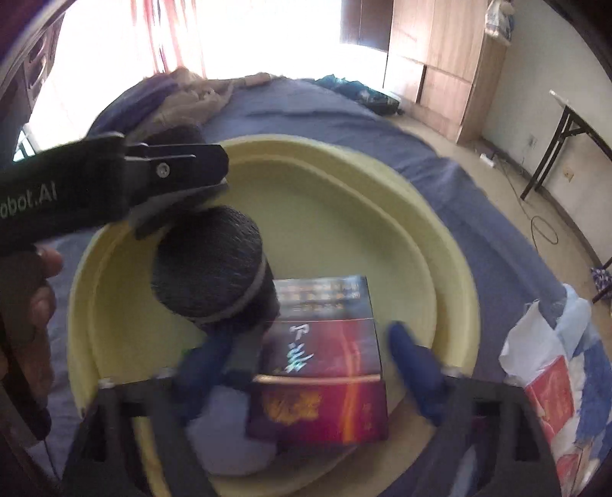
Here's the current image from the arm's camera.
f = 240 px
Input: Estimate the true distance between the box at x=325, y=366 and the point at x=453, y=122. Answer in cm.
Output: 166.3
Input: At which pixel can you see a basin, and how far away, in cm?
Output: x=451, y=268, 12.0 centimeters
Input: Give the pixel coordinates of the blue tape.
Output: Not in view.
